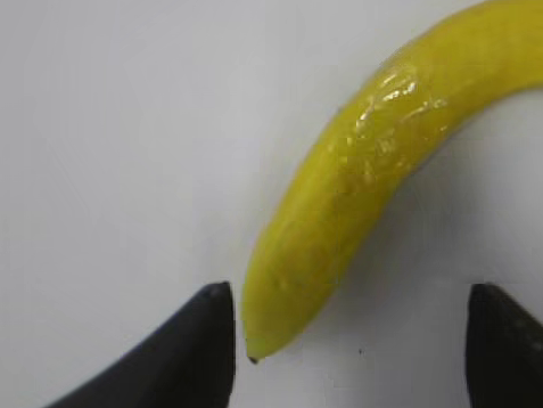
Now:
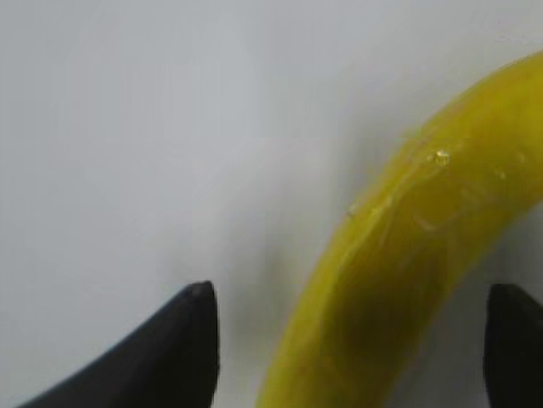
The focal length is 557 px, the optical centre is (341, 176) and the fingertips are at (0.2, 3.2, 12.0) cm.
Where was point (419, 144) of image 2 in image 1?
[388, 67]
